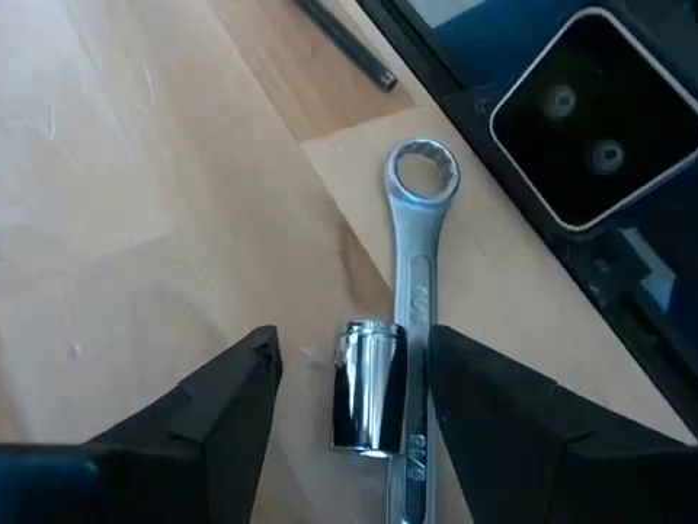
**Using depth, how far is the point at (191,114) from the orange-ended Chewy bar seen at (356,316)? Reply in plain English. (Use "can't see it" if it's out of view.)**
can't see it

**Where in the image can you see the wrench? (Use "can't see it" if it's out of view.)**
(415,262)

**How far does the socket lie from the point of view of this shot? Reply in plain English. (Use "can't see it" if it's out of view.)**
Roughly 9.9 centimetres from the viewpoint.

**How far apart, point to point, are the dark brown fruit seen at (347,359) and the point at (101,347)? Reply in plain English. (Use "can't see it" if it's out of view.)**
can't see it

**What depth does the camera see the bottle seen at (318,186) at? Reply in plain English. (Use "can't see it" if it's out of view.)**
can't see it

